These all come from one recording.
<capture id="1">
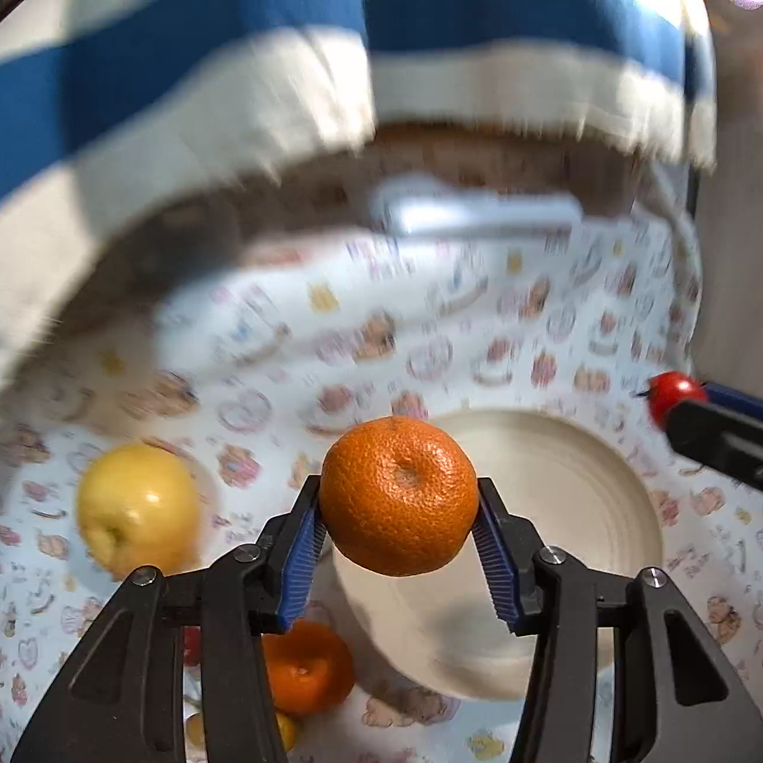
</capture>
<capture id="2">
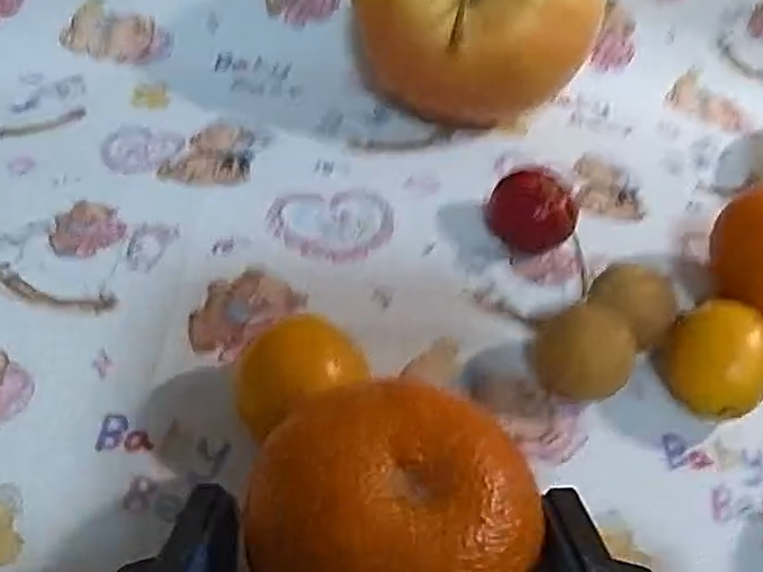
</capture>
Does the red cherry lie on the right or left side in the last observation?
right
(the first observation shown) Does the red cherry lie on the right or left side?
right
